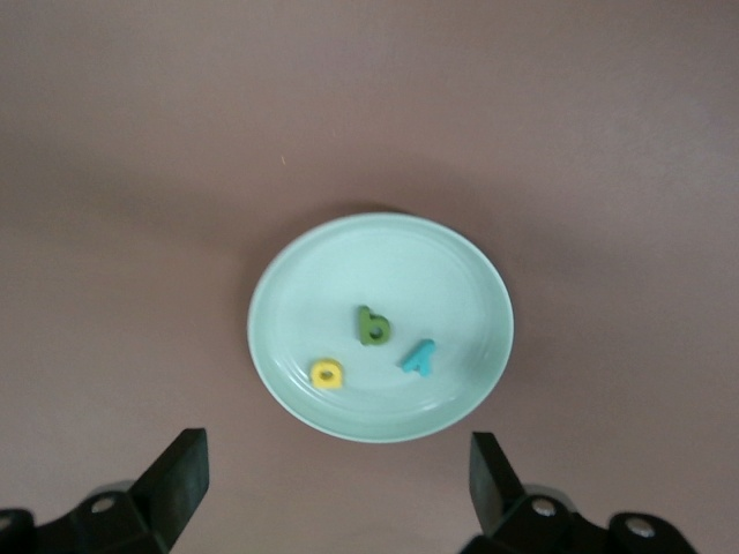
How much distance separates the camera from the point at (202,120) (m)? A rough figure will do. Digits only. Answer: 0.30
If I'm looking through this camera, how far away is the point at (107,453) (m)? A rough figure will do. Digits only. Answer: 0.42
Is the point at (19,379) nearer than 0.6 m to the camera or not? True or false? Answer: True
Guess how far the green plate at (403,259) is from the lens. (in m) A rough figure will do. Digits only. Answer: 0.33
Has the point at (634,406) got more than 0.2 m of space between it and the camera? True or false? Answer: True
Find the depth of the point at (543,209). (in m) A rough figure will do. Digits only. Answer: 0.32
